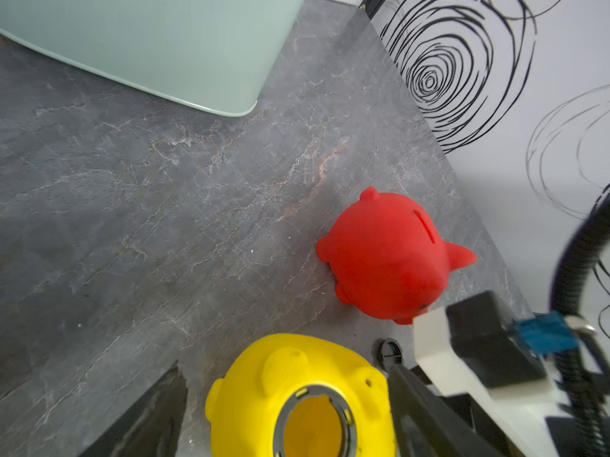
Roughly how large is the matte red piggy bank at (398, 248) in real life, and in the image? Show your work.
Real span ~ 10.6 cm
Edges: (349, 304), (428, 216)
Apparent span = sqrt((428 - 349)**2 + (304 - 216)**2) = 118 px
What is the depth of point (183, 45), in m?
0.20
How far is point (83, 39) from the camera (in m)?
0.19
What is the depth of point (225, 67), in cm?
21.6
